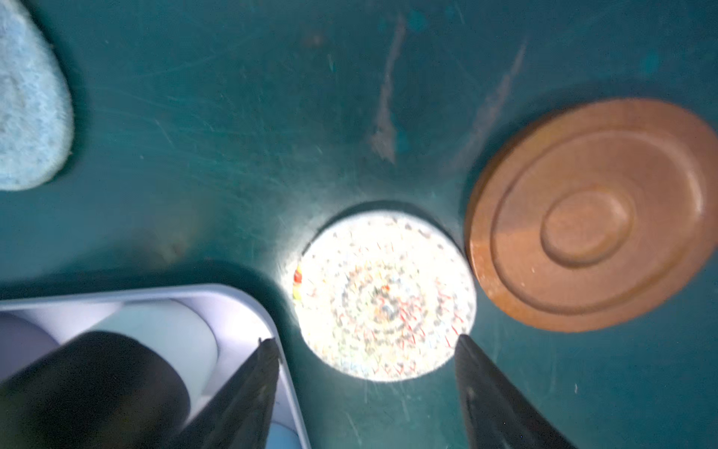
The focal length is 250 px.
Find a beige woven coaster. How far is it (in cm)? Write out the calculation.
Pixel: (384, 295)
Edges: (330, 366), (437, 224)
Size in pixels = √((437 - 330)² + (366 - 224)²) = 178 px
Real size ≈ 10.8 cm
Distance = focal length × real size / size in pixels = 250 × 10.8 / 178 = 15.2 cm
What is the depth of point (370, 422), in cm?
18.3
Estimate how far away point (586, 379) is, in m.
0.16
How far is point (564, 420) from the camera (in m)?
0.17
